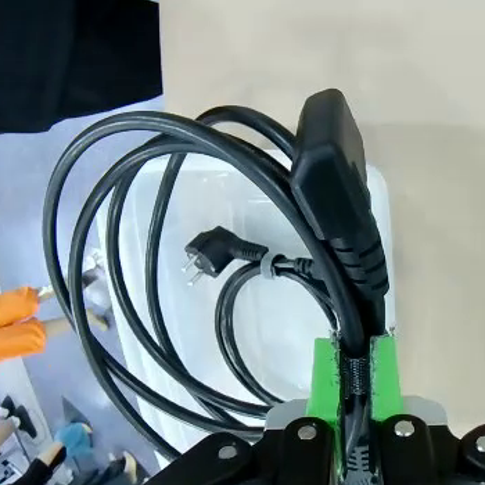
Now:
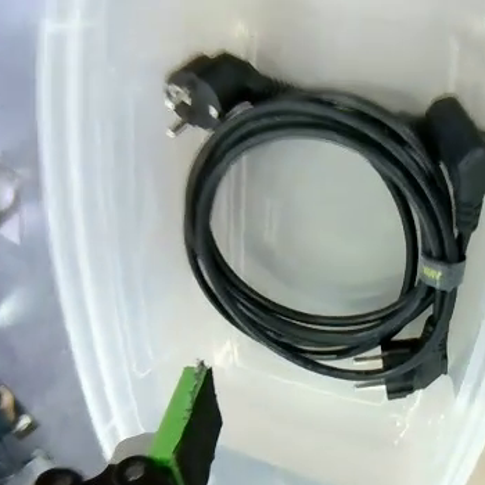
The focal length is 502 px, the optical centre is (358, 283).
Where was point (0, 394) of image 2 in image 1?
[124, 459]
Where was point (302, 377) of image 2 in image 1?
hidden
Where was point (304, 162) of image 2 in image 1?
[279, 292]
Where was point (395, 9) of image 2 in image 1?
hidden
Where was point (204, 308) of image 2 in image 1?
[237, 386]
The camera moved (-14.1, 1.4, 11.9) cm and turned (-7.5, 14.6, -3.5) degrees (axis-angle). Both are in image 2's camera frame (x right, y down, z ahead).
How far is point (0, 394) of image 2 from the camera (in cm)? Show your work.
In image 1: (124, 459)
Lens distortion: too large to triangulate
Depth by eye ≈ 213.7 cm
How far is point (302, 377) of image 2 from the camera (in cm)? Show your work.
In image 1: hidden, so can't triangulate
Depth by eye ≈ 34.7 cm
